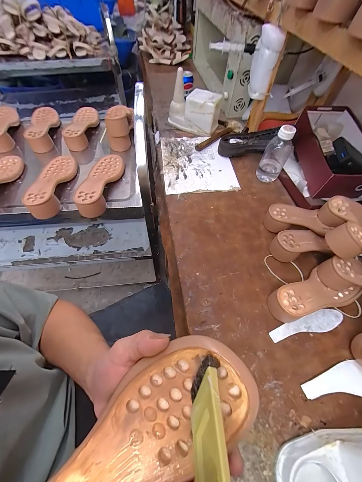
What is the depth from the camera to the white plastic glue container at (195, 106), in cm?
72.9
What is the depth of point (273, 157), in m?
0.54
